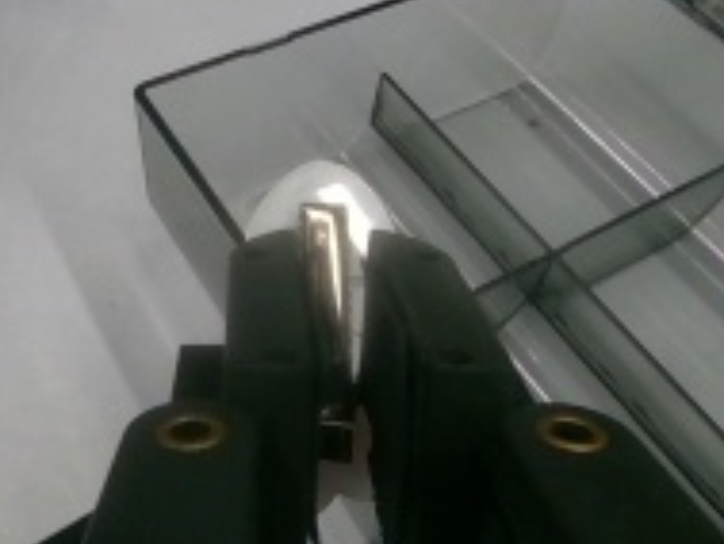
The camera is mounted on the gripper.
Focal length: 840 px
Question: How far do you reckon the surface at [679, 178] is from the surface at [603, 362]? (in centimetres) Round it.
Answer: 8 cm.

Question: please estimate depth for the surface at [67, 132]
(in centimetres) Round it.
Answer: 21 cm.

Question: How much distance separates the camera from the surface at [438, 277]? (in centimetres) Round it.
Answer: 9 cm.

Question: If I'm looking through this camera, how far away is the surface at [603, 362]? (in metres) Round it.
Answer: 0.17 m.

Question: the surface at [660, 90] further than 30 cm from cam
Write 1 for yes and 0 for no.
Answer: 0

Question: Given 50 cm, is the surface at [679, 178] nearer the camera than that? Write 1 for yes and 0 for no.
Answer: 1

